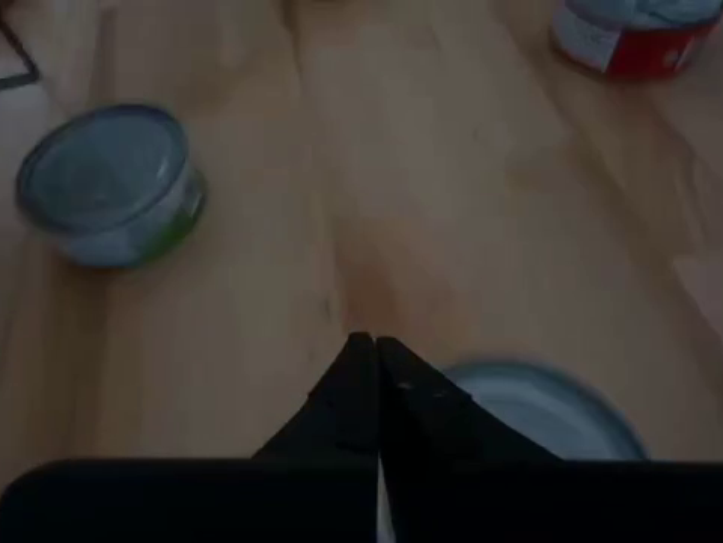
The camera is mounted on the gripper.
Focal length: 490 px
### Quick one: depth of the spot at pixel (500, 38) (centimetres)? Just the number.
30.3

### Quick one: depth of the spot at pixel (291, 30) (centimetres)? Just the number.
32.5

### Quick one: depth of the spot at pixel (431, 115) (centimetres)? Just the number.
27.1

